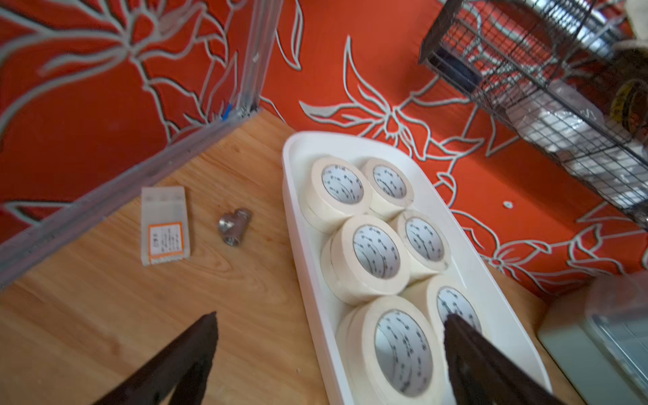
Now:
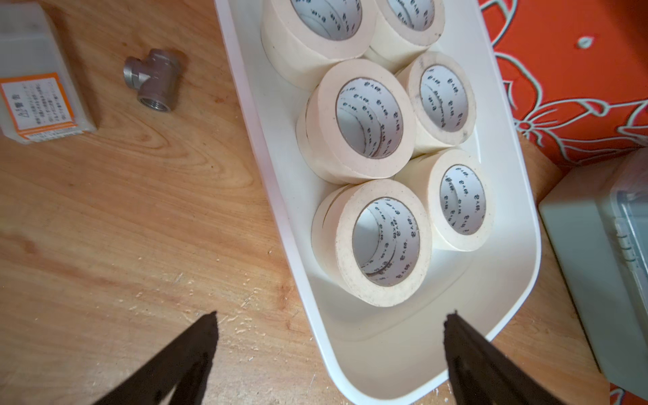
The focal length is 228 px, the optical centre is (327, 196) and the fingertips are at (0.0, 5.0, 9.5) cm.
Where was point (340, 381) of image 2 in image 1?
out of view
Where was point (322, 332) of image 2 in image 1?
out of view
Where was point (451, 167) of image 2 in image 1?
[441, 289]
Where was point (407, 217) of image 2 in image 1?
[416, 330]
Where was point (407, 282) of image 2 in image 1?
[428, 395]
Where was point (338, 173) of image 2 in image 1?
[356, 291]
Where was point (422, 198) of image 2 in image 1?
[424, 314]
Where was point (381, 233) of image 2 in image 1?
[396, 355]
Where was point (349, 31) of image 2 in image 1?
[355, 199]
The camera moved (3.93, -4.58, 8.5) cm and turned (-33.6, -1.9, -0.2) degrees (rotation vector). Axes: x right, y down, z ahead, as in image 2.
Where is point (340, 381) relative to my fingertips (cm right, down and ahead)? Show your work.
Same point in image 1: out of view, so can't triangulate
Estimated depth ≈ 16.2 cm
Right of the camera ≈ 0.9 cm
Down from the camera ≈ 12.4 cm
From the fingertips = (right, down, depth) − fingertips = (0.9, 12.4, 16.2) − (0.0, 5.0, 9.5) = (0.9, 7.4, 6.7) cm
Between the fingers? no
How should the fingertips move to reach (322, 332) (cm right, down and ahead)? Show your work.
Same point in image 1: out of view, so can't triangulate
Estimated depth ≈ 16.3 cm
Right of the camera ≈ -0.3 cm
Down from the camera ≈ 9.1 cm
From the fingertips = (right, down, depth) − fingertips = (-0.3, 9.1, 16.3) − (0.0, 5.0, 9.5) = (-0.3, 4.1, 6.8) cm
Between the fingers? no
